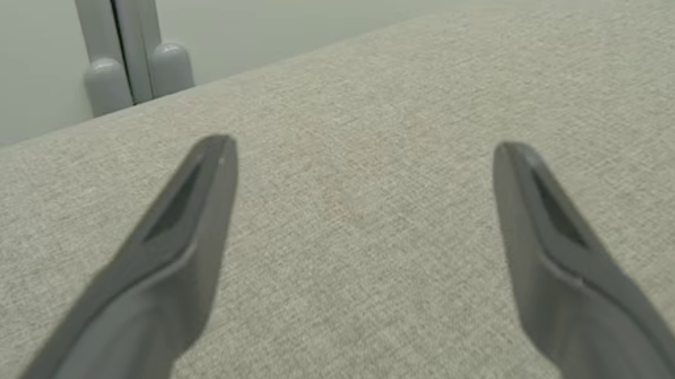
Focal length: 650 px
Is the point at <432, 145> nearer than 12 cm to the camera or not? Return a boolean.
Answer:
false
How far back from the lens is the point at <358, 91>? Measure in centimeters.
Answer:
31.4 cm
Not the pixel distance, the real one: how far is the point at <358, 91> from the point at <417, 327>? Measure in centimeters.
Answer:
15.2 cm
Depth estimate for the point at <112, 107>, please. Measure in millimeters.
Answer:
658 mm
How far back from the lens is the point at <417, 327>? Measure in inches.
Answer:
7.5 in
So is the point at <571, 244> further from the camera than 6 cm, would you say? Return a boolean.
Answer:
true
